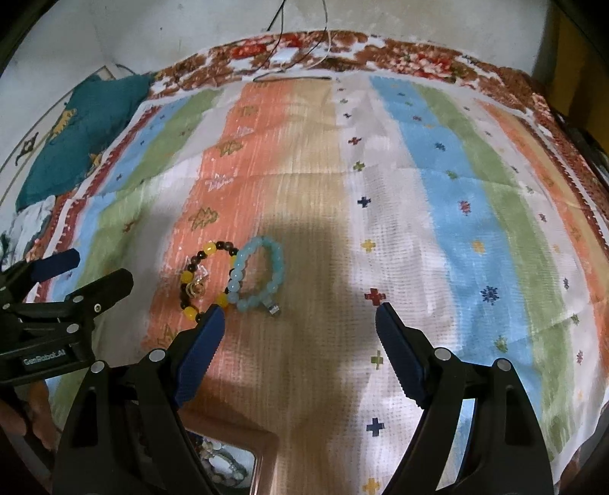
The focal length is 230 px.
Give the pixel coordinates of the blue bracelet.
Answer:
(259, 272)

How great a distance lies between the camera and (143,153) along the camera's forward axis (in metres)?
0.378

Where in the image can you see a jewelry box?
[228,461]

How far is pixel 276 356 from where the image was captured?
0.182m

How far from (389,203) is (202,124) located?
1.286 feet

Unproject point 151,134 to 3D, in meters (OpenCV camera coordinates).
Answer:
(-0.363, -0.274, 0.420)

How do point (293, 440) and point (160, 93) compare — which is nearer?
point (293, 440)

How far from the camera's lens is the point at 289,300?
207 millimetres

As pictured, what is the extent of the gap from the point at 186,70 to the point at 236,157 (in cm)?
69.9

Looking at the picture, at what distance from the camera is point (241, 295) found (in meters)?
0.213

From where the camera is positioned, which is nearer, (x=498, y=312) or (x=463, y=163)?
(x=498, y=312)

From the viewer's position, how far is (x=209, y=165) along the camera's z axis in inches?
12.34

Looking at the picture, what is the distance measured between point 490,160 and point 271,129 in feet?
1.267

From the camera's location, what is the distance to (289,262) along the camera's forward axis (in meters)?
0.227

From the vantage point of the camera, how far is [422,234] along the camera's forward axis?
0.227m

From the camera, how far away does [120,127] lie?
0.471 metres

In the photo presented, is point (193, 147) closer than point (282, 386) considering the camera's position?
No

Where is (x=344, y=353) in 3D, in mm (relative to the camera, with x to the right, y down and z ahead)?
(33, 84, 175)

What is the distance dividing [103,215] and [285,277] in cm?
34.6

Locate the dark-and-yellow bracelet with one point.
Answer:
(204, 278)
